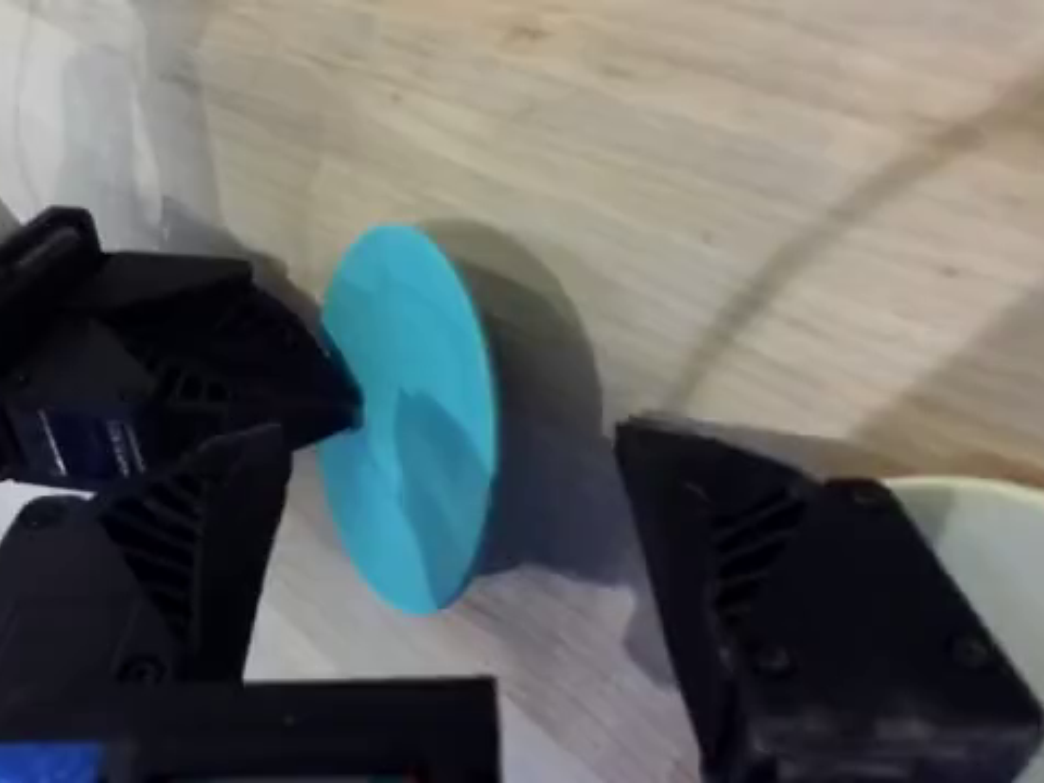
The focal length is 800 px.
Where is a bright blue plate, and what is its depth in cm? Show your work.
Position in the image: (405, 466)
Edge pixels: (408, 227), (408, 610)
Span in pixels = 610 − 227 = 383 px
Actual span ≈ 11.3 cm
Distance from the camera = focal length × actual span ÷ span in pixels = 800 × 11.3 ÷ 383 = 23.6 cm
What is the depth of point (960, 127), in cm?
16.0
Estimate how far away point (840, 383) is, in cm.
18.0
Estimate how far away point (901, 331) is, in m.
0.171
